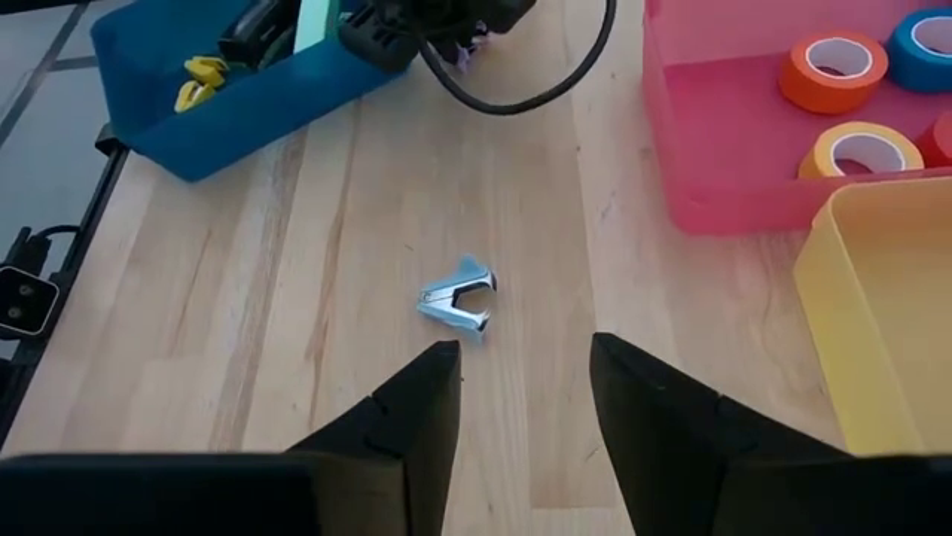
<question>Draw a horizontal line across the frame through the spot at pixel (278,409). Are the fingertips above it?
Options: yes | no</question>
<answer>yes</answer>
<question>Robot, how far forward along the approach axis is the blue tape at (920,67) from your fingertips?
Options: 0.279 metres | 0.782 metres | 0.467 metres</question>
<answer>0.279 metres</answer>
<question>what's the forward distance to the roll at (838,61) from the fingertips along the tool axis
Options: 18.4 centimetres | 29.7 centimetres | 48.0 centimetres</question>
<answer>29.7 centimetres</answer>
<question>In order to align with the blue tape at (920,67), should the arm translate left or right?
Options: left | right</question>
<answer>right</answer>
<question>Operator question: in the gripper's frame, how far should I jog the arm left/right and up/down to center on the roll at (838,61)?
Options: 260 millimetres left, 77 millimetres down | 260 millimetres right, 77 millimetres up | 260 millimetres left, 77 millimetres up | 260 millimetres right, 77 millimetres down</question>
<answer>260 millimetres right, 77 millimetres up</answer>
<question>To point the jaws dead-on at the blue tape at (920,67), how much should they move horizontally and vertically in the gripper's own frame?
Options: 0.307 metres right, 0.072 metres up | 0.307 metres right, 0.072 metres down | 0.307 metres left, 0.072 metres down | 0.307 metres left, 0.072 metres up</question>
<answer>0.307 metres right, 0.072 metres up</answer>
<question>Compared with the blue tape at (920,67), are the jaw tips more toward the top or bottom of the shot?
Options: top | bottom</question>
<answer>bottom</answer>
